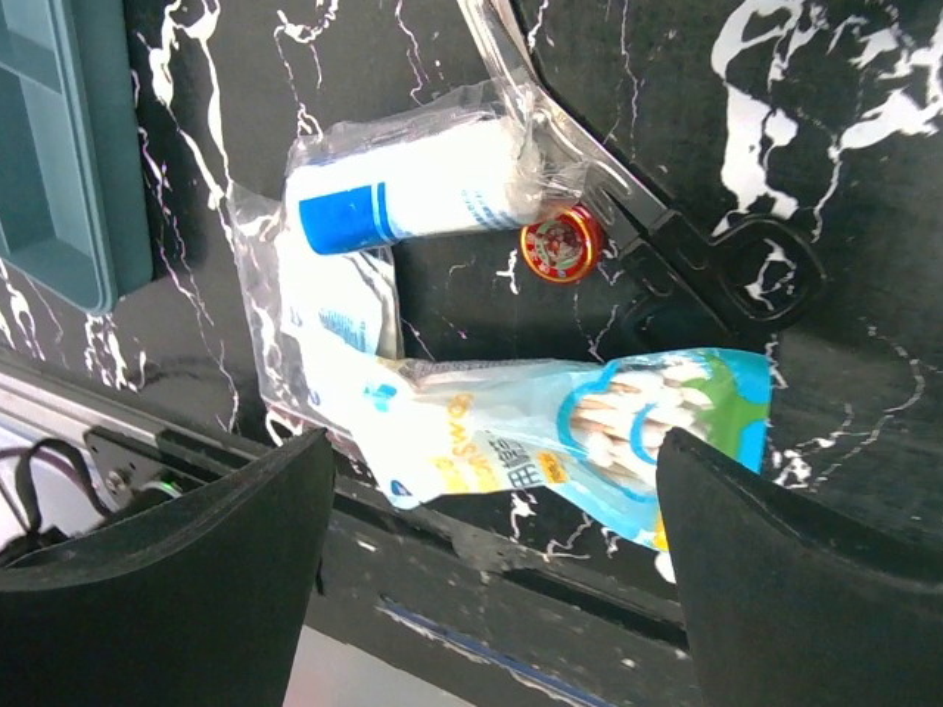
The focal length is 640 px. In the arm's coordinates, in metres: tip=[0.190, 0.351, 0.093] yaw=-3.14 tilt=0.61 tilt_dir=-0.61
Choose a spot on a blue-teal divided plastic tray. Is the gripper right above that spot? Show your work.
Blue-teal divided plastic tray: at (16, 50)
Spot straight below the gripper: (609, 312)
Gap right in the image ≈ -0.256 m
Gap up in the image ≈ 0.068 m
Image right, in the arm's axes = (cos(yaw), sin(yaw)) = (cos(-3.14), sin(-3.14)) = (-1.000, -0.002)
Image up, in the arm's axes = (-sin(yaw), cos(yaw)) = (0.002, -1.000)
Move = gap right · image right + gap up · image up = -0.256 · (-1.000, -0.002) + 0.068 · (0.002, -1.000) = (0.256, -0.067) m
Goal = tip + move = (0.190, 0.351) + (0.256, -0.067) = (0.446, 0.284) m
Length of the move = √(0.256² + (-0.067)²) = 0.265 m
Lined up (within 0.02 m)? 0.265 ≥ 0.02, so no
